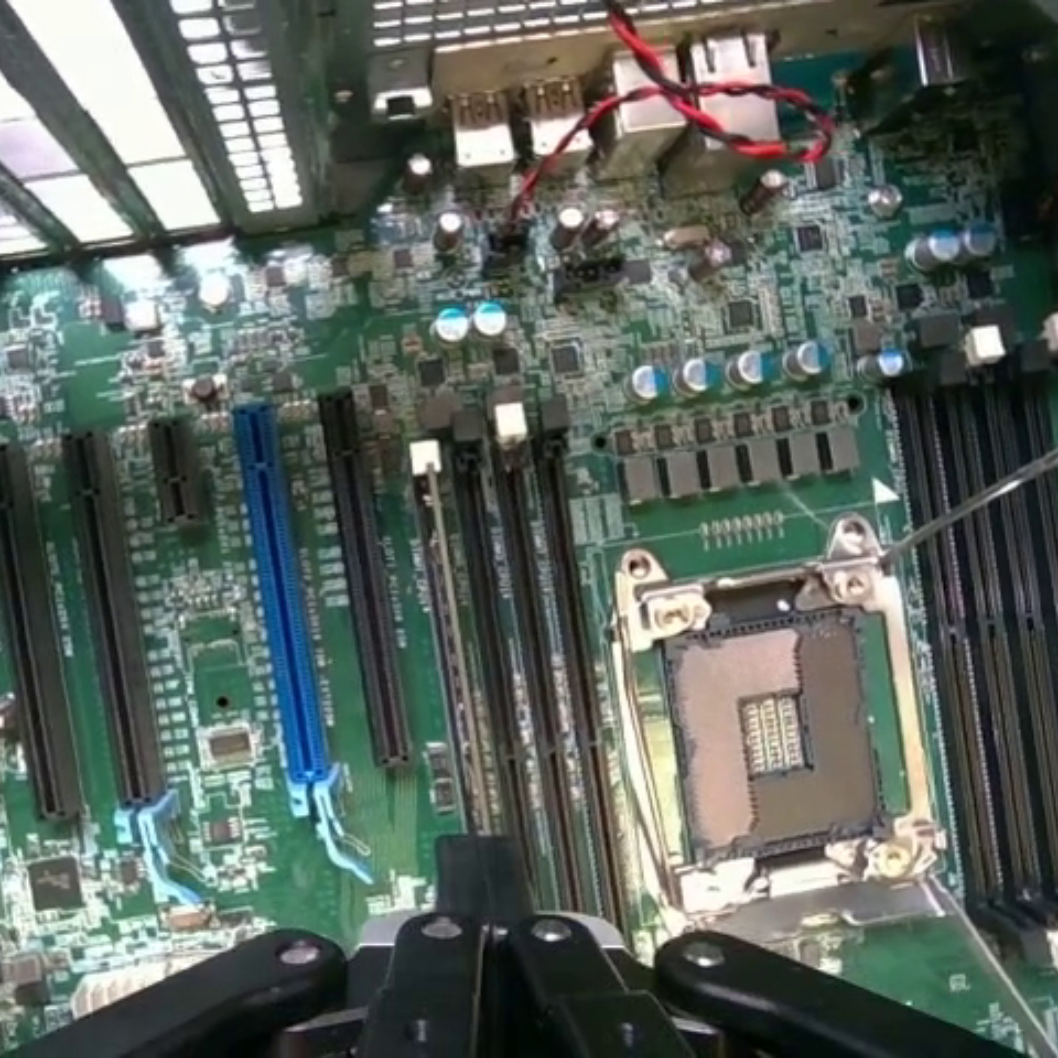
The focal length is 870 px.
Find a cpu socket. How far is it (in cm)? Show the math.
Location: (783, 737)
Opposite edges: (745, 571), (800, 922)
Apparent size = √((800 − 745)² + (922 − 571)²) = 355 px
Actual size ≈ 8.8 cm
Distance = focal length × actual size ÷ apparent size = 870 × 8.8 ÷ 355 = 21.6 cm
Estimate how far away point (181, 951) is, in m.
0.21
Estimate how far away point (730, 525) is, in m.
0.22
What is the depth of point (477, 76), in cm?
19.2
